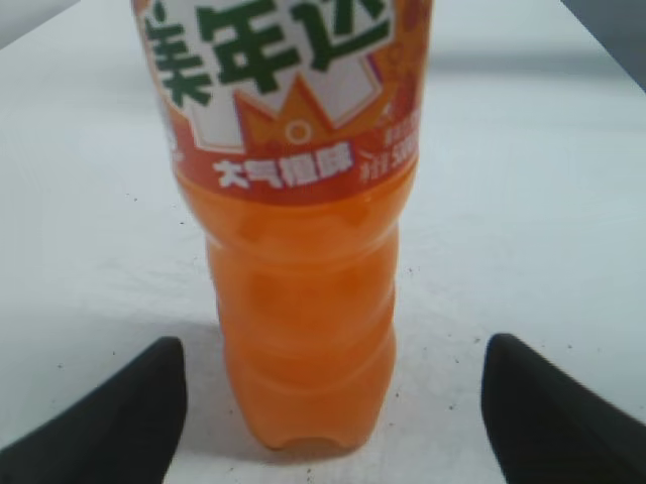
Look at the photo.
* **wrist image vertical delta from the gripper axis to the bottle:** 6.6 centimeters up
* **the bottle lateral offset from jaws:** 0.8 centimeters to the left
